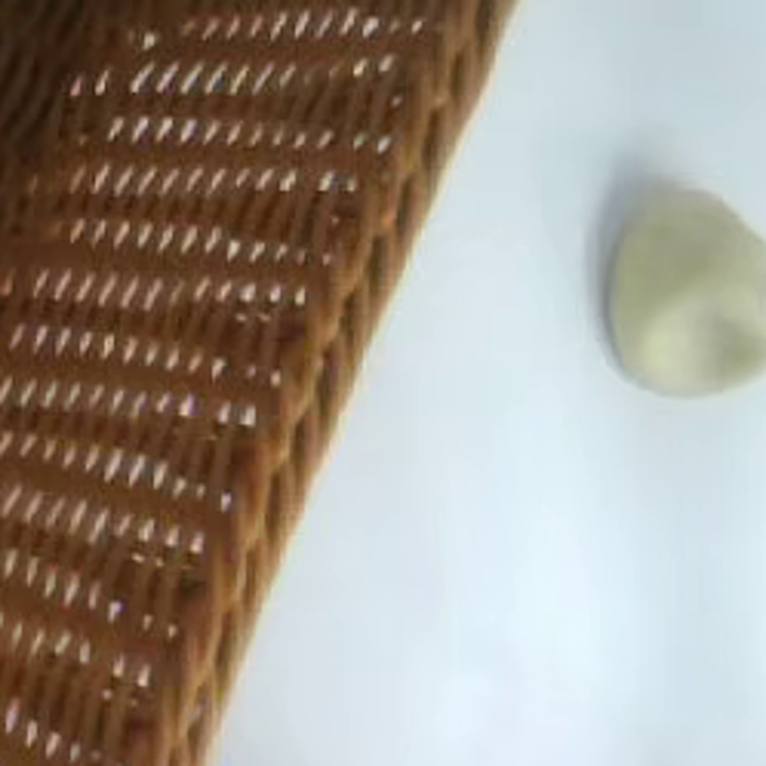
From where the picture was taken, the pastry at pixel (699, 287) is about 17 in away.
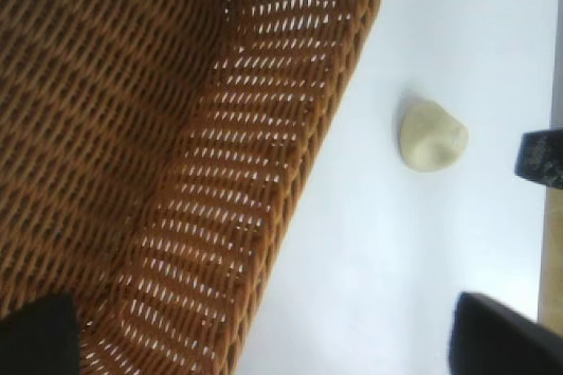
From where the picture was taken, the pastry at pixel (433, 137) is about 17 in away.
